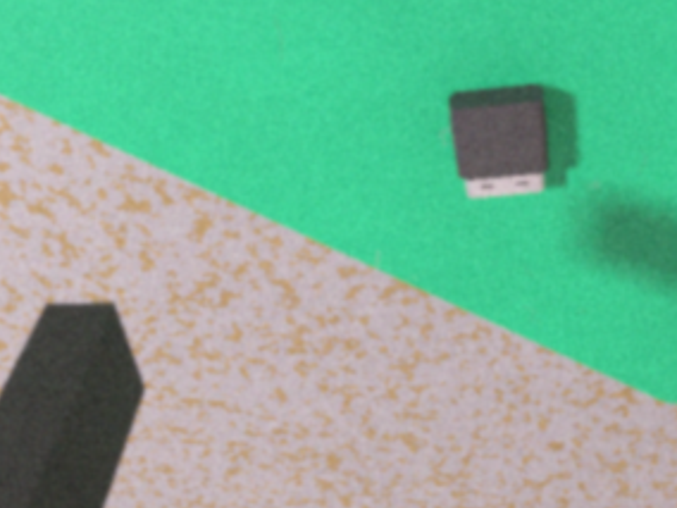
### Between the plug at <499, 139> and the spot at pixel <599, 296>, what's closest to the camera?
The plug at <499, 139>, by the look of it.

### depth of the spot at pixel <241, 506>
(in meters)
0.343 meters, roughly.

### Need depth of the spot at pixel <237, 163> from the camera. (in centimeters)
22.0 centimeters, roughly.

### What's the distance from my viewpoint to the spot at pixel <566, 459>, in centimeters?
Looks like 30.1 centimeters.

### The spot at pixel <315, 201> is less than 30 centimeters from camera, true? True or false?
true

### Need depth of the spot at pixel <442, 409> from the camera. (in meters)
Close to 0.287 meters.

